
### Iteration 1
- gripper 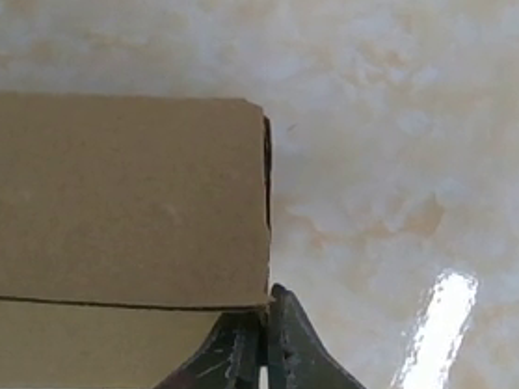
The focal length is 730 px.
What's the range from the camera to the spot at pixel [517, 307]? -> 34.0 cm

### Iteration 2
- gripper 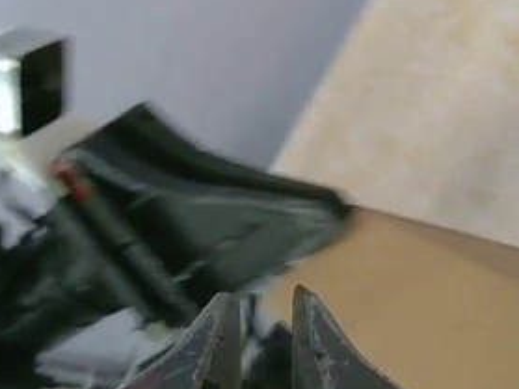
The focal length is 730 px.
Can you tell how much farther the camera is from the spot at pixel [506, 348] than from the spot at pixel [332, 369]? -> 13.2 cm
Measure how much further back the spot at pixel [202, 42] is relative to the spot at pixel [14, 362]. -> 31.0 cm
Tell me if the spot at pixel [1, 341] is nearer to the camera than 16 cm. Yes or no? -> no
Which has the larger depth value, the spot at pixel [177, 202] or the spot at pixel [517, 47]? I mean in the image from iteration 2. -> the spot at pixel [517, 47]
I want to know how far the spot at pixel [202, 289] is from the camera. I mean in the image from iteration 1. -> 13.0 cm
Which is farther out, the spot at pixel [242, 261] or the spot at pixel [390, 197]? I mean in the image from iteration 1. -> the spot at pixel [390, 197]
